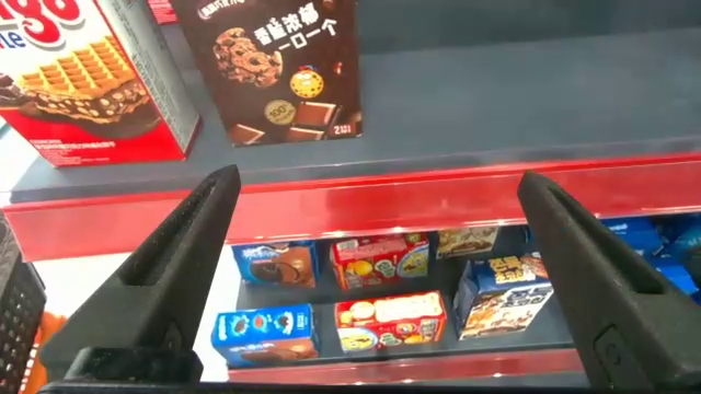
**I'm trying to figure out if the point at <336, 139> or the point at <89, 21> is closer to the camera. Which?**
the point at <89, 21>

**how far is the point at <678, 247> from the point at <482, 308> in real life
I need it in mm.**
330 mm

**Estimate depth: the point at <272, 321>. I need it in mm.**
456 mm

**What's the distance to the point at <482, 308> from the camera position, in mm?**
433 mm

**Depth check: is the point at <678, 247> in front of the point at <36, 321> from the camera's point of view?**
no

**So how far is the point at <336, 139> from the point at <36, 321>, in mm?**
292 mm

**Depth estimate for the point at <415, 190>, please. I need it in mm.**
216 mm

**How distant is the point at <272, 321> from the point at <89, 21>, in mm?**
376 mm

